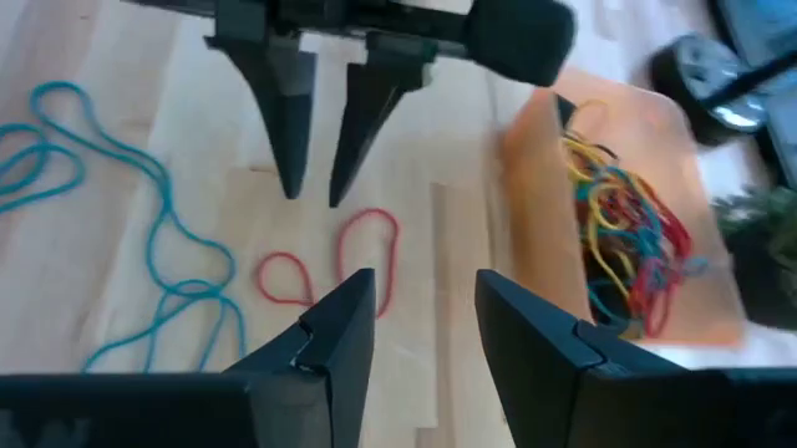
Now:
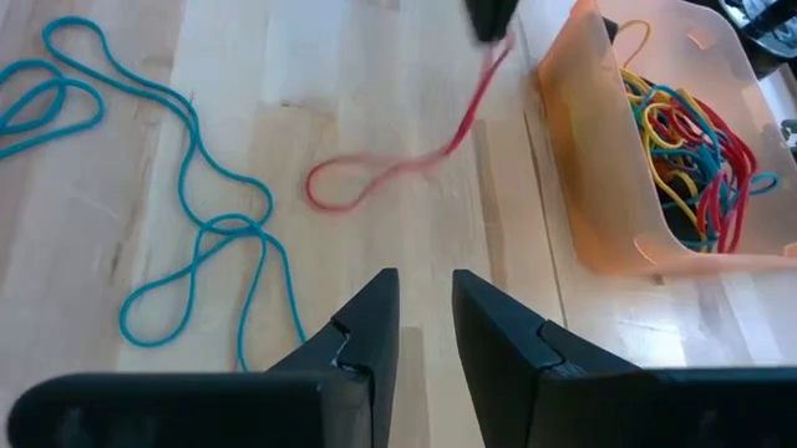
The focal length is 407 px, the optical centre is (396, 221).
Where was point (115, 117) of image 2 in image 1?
[92, 181]
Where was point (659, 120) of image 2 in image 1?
[605, 200]
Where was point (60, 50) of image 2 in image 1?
[46, 114]
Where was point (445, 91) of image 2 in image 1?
[410, 158]
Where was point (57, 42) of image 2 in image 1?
[44, 106]
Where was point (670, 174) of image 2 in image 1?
[611, 254]
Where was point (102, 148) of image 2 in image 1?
[78, 211]
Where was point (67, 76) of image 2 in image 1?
[51, 140]
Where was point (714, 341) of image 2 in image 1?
hidden
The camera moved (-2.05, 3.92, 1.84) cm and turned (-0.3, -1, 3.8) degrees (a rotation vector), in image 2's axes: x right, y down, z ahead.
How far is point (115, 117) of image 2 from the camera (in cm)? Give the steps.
In image 1: (92, 181)
Lens distortion: small
With the camera's turn undone = (92, 181) rotated by (0.3, 1, -3.8) degrees = (101, 199)
Disparity in y = 199 − 117 = 82 px
Pixels from centre = 199 − 221 = -22 px
Depth = (focal length × move down − pixels from centre × move ahead) ÷ disparity = (407 × 3.92 − (-22) × 1.84) ÷ 82 = (1595.44 − (-40.48)) ÷ 82 = 1635.92 ÷ 82 = 20.0 cm
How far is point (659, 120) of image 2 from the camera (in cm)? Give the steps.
In image 1: (605, 200)
Lens distortion: small
With the camera's turn undone = (605, 200) rotated by (0.3, 1, -3.8) degrees = (612, 183)
Disparity in y = 183 − 120 = 63 px
Pixels from centre = 183 − 221 = -38 px
Depth = (focal length × move down − pixels from centre × move ahead) ÷ disparity = (407 × 3.92 − (-38) × 1.84) ÷ 63 = (1595.44 − (-69.92)) ÷ 63 = 1665.36 ÷ 63 = 26.4 cm
